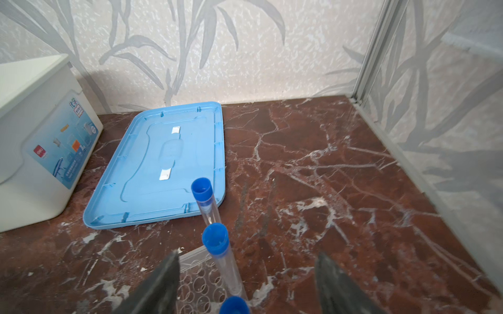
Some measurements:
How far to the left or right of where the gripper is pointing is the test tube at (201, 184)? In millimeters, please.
Left by 33 mm.
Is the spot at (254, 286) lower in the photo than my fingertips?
Yes.
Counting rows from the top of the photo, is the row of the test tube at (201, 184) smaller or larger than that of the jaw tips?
Smaller.
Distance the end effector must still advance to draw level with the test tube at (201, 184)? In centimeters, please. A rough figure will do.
6 cm.
